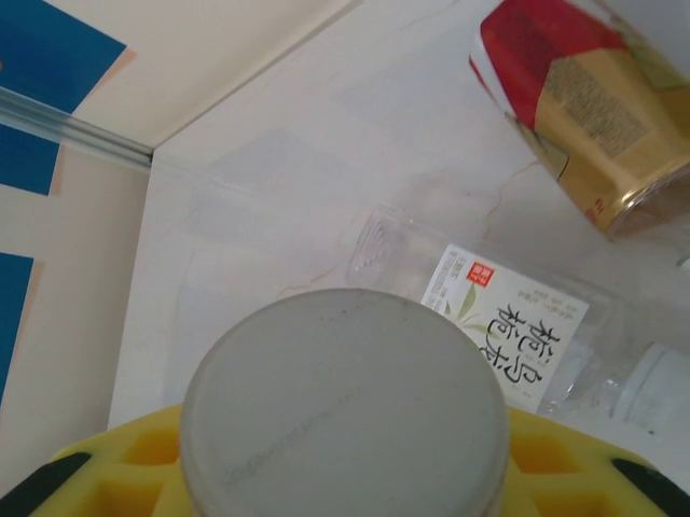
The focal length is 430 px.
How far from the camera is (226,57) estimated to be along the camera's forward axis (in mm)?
562

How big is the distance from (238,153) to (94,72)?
0.27 m

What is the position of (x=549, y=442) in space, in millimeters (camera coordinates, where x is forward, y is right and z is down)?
(71, 35, 31)

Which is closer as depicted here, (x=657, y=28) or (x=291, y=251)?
(x=657, y=28)

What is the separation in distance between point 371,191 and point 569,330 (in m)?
0.21

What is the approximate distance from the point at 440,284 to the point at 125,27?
523 mm

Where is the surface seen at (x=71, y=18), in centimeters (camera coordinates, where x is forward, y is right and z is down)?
(51.0, -33.0, -29.2)

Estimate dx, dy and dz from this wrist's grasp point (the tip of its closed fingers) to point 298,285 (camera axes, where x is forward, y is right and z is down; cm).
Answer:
(31.3, -4.4, -0.7)

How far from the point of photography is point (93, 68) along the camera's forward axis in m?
0.60

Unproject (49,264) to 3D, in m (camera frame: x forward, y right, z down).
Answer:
(0.687, -0.481, 0.010)

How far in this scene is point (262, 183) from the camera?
0.49 m

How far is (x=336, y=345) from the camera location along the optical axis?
0.07 metres

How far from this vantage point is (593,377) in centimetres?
18.5

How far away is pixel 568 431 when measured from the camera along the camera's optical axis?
7.2cm

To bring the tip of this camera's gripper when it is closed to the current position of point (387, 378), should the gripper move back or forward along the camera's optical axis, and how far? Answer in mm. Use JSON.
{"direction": "back", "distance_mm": 31}

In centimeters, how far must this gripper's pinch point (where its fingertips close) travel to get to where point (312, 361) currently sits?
3.5

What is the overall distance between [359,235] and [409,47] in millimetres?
171

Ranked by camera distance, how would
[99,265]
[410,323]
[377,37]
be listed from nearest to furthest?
[410,323]
[377,37]
[99,265]

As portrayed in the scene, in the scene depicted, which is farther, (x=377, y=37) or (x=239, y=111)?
(x=239, y=111)

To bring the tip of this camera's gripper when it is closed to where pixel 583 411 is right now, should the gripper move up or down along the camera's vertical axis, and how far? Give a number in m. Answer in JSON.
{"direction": "down", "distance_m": 0.048}

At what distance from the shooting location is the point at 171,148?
0.71m

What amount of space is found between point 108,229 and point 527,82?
758 millimetres

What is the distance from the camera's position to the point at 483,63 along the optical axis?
0.24m

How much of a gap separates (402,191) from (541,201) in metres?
0.11

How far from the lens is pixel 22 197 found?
674mm

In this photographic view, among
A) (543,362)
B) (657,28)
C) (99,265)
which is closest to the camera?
(543,362)

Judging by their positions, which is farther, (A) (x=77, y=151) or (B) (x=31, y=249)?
(A) (x=77, y=151)
